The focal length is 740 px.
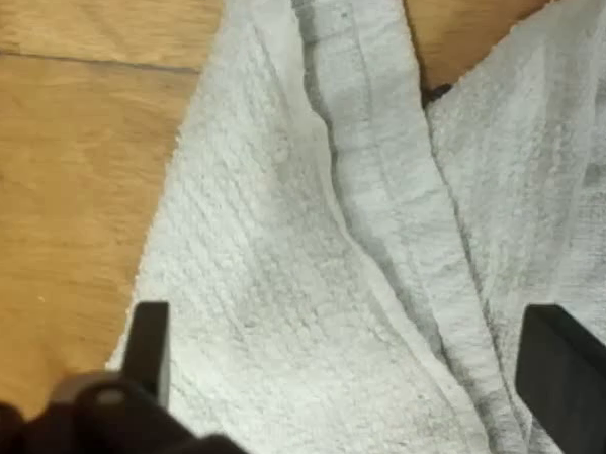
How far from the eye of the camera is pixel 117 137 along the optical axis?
0.768 feet

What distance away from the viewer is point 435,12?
0.671ft

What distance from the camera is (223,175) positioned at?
0.736 feet

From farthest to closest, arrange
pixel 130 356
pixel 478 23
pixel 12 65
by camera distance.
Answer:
1. pixel 12 65
2. pixel 478 23
3. pixel 130 356

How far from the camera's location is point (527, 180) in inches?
8.33

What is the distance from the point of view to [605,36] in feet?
0.638

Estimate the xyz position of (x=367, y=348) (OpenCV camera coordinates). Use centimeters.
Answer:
(2.0, 3.8, 23.6)

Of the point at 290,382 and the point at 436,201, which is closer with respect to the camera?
the point at 436,201

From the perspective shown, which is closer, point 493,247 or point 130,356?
point 130,356

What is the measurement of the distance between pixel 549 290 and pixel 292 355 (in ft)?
0.260

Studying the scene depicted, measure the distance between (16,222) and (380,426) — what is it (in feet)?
0.468

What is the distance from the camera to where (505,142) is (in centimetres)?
20.9

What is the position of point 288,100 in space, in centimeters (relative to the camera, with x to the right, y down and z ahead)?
(-0.4, -3.6, 21.3)

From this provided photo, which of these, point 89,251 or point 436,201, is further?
point 89,251

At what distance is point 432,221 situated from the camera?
0.220 meters

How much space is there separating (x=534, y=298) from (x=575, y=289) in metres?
0.011

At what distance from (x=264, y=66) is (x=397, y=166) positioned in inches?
1.86

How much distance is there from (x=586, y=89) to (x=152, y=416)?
5.61 inches

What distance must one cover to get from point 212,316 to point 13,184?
0.275 feet

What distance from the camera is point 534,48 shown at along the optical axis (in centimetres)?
20.0

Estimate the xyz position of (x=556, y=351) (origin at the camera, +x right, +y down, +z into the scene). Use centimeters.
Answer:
(4.9, 2.4, 15.3)

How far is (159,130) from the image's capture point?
230mm

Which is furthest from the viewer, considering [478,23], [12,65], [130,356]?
[12,65]
